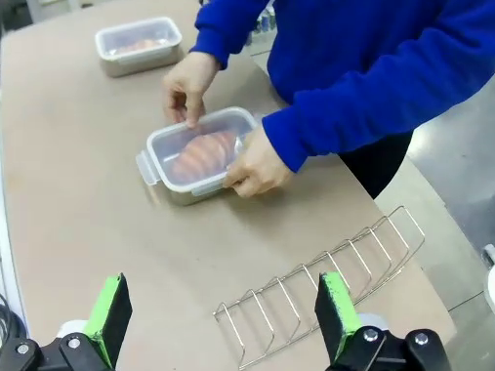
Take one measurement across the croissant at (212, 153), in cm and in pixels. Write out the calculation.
Actual size ≈ 11.4 cm
Endpoints: (172, 167), (234, 146)
Size in the image = √((234 − 172)² + (167 − 146)²) = 65 px
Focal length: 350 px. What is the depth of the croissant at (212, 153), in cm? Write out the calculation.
Depth = focal length × actual size / size in the image = 350 × 11.4 / 65 = 61.4 cm
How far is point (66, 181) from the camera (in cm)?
60.3
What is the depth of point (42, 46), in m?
0.864
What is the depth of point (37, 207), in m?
0.571
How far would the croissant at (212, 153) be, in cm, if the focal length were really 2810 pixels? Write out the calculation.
Depth = focal length × actual size / size in the image = 2810 × 11.4 / 65 = 492.8 cm
